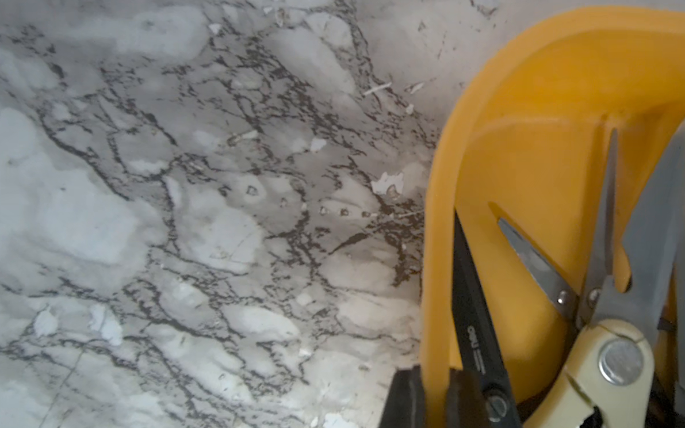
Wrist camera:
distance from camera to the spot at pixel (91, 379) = 15.8 cm
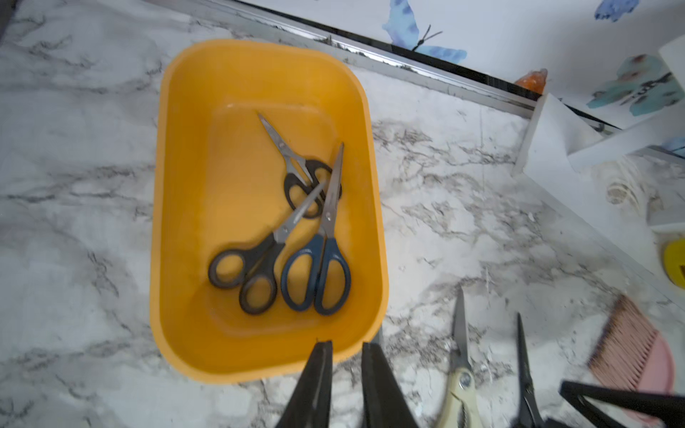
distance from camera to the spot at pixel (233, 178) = 24.2 cm
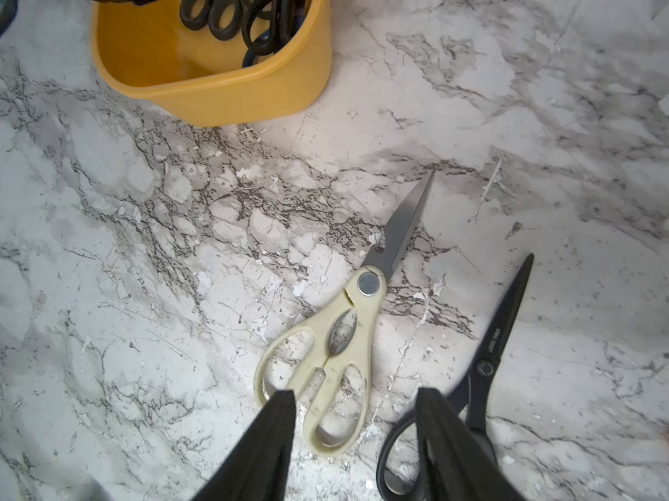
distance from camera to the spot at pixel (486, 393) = 17.0 cm
